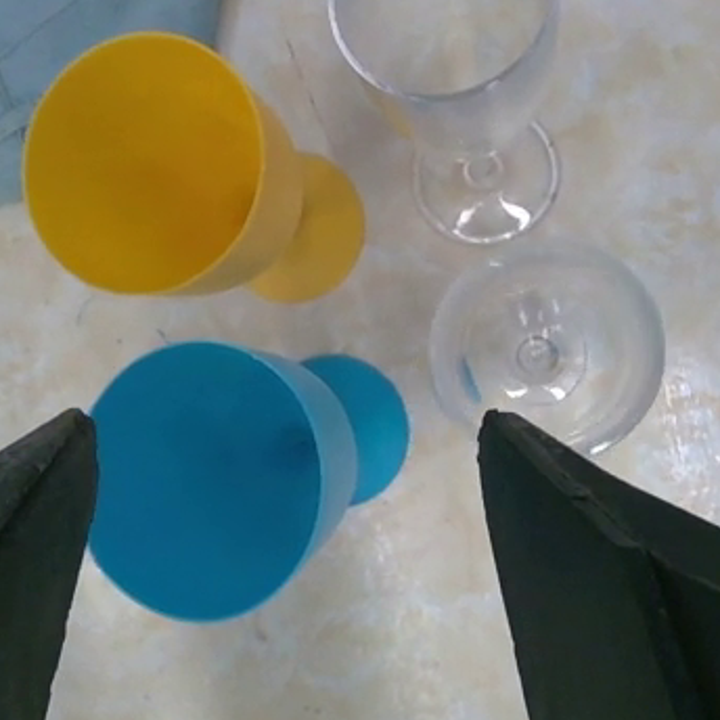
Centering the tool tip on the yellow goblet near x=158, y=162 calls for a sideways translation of 2 in left.
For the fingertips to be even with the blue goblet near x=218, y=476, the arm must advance 3 in.
